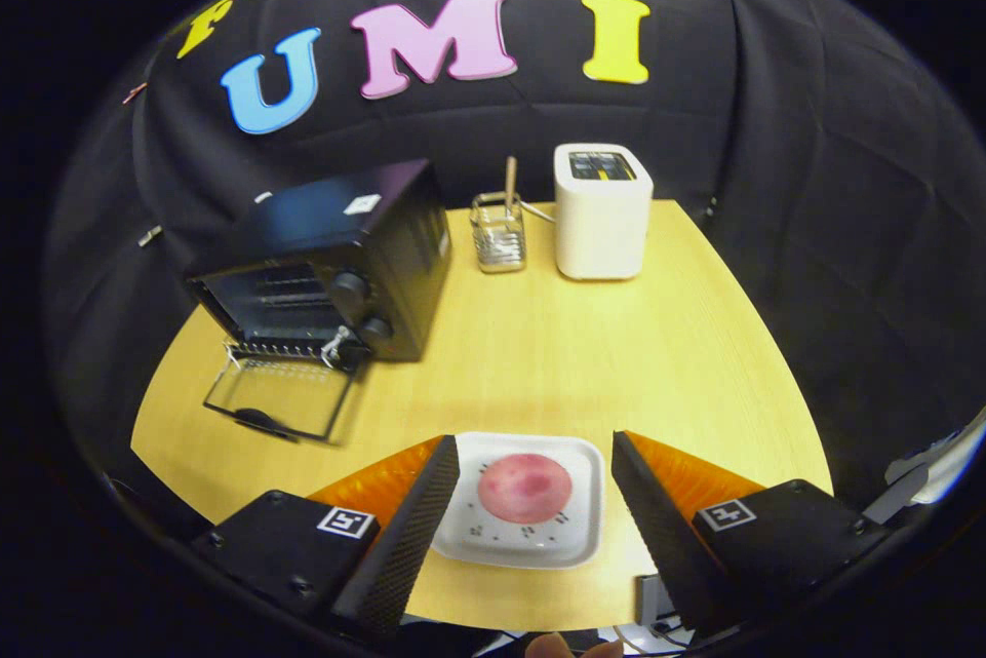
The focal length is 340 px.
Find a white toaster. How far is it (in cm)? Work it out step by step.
Location: (601, 211)
Edges: (554, 211), (650, 213)
Apparent size = sqrt((650 - 554)^2 + (213 - 211)^2) = 96 px
Physical size ≈ 11.9 cm
Depth = focal length * physical size / apparent size = 340 * 11.9 / 96 = 42.1 cm
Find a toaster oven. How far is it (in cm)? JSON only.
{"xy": [322, 268], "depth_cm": 26.5}
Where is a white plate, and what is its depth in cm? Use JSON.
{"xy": [579, 535], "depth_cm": 21.5}
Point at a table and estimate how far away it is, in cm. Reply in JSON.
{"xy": [548, 350], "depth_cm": 38.5}
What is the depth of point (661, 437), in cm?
28.3
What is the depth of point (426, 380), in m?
0.36
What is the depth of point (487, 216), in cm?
53.6
